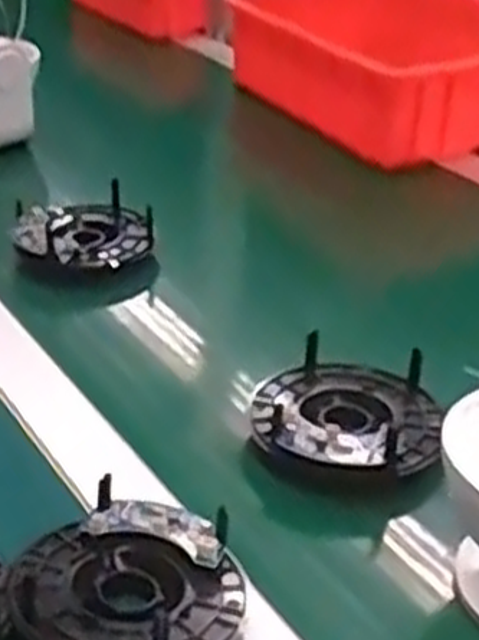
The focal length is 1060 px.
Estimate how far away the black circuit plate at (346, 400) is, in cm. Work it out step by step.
Opposite edges: (249, 409), (443, 410)
Real span: about 10.3 cm
Apparent span = sqrt((443 - 249)^2 + (410 - 409)^2) = 194 px
Distance from the camera = focal length * real span / apparent span = 1060 * 10.3 / 194 = 56.3 cm
